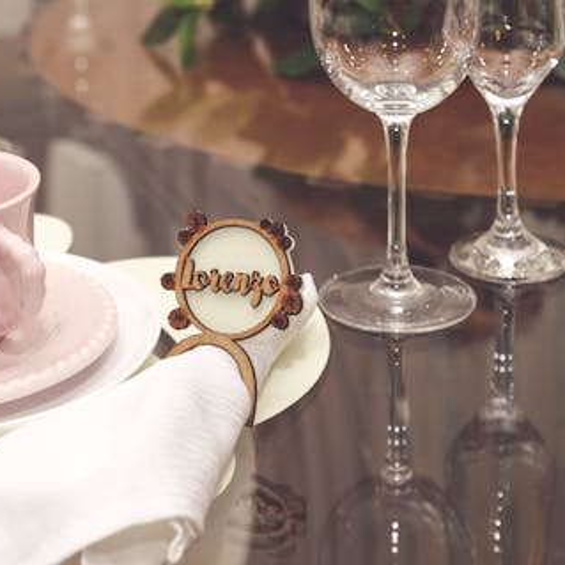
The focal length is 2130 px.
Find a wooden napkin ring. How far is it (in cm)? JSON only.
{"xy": [232, 286], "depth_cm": 91.1}
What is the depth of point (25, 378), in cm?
89.2
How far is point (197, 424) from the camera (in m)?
0.851
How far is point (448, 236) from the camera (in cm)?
114.7
